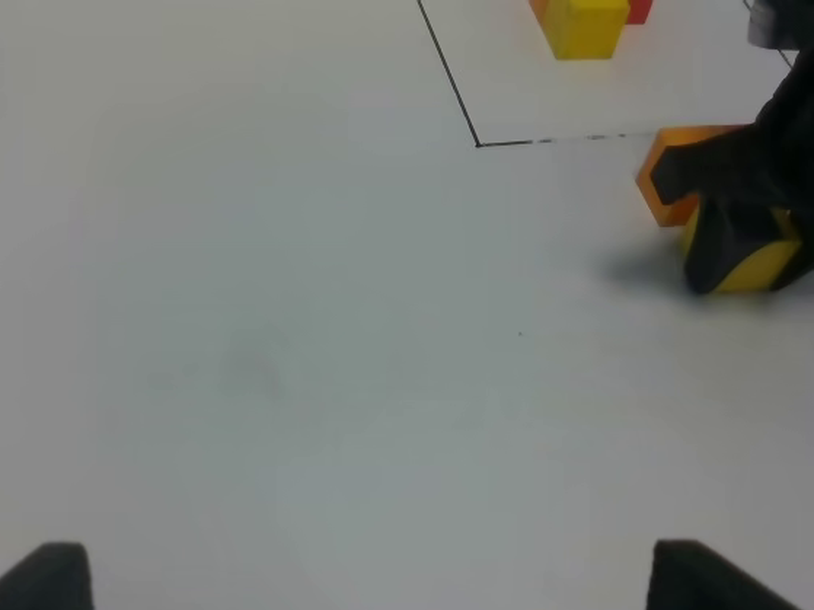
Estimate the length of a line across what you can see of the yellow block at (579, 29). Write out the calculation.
Actual size: about 5.3 cm
Edges: (543, 29), (622, 29)
Size in pixels = 622 - 543 = 79 px
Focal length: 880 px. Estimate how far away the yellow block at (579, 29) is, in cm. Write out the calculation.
Depth = focal length * actual size / size in pixels = 880 * 5.3 / 79 = 59.0 cm
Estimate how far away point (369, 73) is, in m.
0.575
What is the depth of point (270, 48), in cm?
58.1
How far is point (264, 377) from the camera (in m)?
0.421
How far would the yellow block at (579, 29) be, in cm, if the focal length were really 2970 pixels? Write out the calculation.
Depth = focal length * actual size / size in pixels = 2970 * 5.3 / 79 = 199.3 cm
